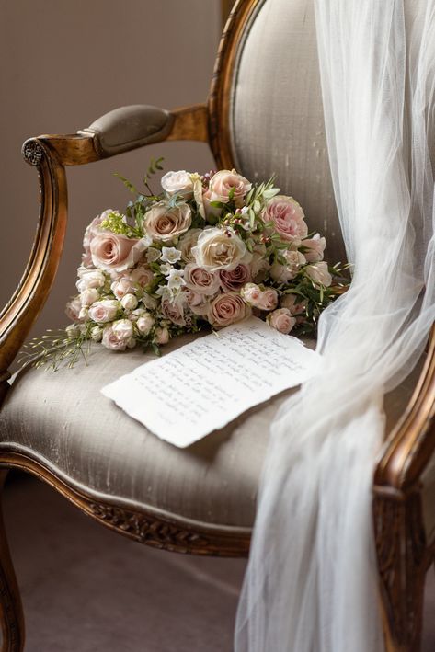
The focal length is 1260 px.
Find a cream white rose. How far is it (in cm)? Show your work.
Position in the image: (220, 249)
Opposite edges: (192, 248), (251, 254)
Size in the image = sqrt((251 - 192)^2 + (254 - 248)^2) = 59 px
Real size: about 6.8 cm
Depth = focal length * real size / size in the image = 1260 * 6.8 / 59 = 145.2 cm
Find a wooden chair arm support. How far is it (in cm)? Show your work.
Position in the image: (126, 133)
Opposite edges: (25, 154), (207, 117)
Size in the image = sqrt((207 - 25)^2 + (154 - 117)^2) = 186 px
Real size: about 23.6 cm
Depth = focal length * real size / size in the image = 1260 * 23.6 / 186 = 159.9 cm
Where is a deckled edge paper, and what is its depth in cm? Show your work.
Position in the image: (211, 380)
Opposite edges: (123, 409), (309, 348)
Size in the image = sqrt((309 - 123)^2 + (409 - 348)^2) = 196 px
Real size: about 21.5 cm
Depth = focal length * real size / size in the image = 1260 * 21.5 / 196 = 138.2 cm
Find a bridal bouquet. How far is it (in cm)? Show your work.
Position in the image: (195, 264)
Opposite edges: (38, 344), (319, 236)
Size in the image = sqrt((319 - 38)^2 + (344 - 236)^2) = 301 px
Real size: about 35.4 cm
Depth = focal length * real size / size in the image = 1260 * 35.4 / 301 = 148.2 cm
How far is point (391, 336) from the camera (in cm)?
138.1
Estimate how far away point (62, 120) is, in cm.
196.1
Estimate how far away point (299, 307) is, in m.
1.488
